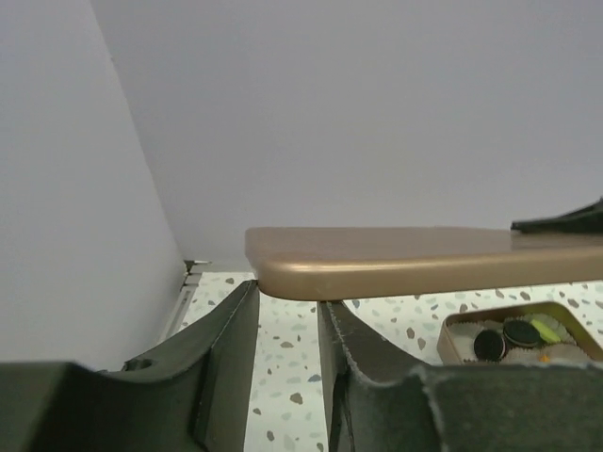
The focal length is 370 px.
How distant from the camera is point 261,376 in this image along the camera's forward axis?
53.4cm

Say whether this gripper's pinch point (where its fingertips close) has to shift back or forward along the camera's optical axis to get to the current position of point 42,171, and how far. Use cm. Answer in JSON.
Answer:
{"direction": "forward", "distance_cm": 25.1}

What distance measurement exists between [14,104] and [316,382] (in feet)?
1.60

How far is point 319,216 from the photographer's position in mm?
646

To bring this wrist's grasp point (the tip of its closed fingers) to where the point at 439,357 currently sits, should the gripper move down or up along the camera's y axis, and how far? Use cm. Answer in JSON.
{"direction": "down", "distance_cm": 16.4}

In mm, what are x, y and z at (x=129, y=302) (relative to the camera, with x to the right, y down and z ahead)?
(-273, 113, 560)

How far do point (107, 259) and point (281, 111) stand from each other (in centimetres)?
32.3

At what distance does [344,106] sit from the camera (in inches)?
20.55

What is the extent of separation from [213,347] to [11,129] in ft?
1.36

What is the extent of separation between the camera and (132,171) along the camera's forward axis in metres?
0.57

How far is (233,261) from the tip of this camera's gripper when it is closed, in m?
0.61

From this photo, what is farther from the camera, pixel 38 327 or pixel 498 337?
pixel 498 337

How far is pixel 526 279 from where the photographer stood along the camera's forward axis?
0.13m

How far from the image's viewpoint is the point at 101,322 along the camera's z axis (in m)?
0.49

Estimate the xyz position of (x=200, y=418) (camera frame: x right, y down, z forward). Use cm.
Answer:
(-1.8, 3.2, 6.1)

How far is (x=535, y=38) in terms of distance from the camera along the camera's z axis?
445 millimetres

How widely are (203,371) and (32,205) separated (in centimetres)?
42.4

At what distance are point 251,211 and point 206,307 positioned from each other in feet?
0.61

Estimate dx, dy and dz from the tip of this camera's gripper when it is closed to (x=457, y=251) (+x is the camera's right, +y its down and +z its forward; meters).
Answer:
(0.063, -0.016, -0.014)

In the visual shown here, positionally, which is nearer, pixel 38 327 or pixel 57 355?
pixel 38 327

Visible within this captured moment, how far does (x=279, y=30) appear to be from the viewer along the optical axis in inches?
18.46

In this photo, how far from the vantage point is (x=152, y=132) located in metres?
0.58

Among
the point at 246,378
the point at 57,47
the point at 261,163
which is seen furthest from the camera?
the point at 261,163

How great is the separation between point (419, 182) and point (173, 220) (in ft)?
1.46

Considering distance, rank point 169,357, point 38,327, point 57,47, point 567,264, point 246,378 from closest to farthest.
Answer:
point 169,357
point 246,378
point 567,264
point 38,327
point 57,47

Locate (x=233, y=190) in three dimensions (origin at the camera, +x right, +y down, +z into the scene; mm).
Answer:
(-128, -66, 631)

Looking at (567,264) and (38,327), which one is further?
(38,327)
